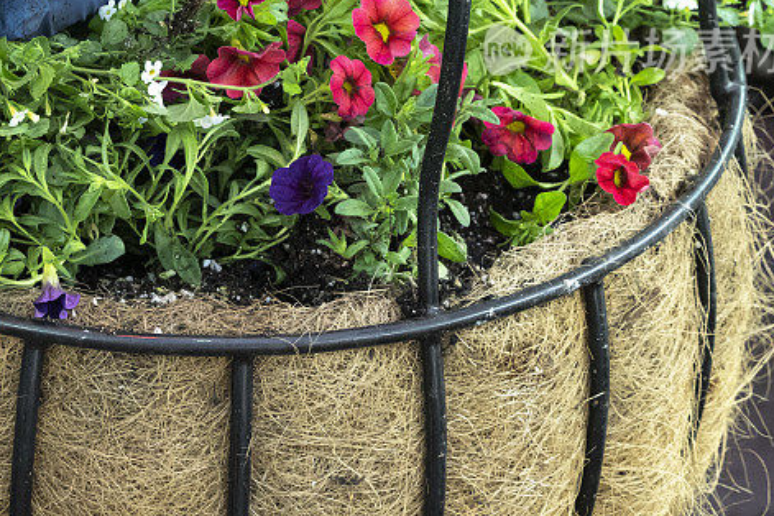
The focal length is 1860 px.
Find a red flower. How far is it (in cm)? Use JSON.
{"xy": [245, 68], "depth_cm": 73.2}
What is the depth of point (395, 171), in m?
0.713
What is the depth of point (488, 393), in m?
0.688
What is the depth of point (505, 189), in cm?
78.9
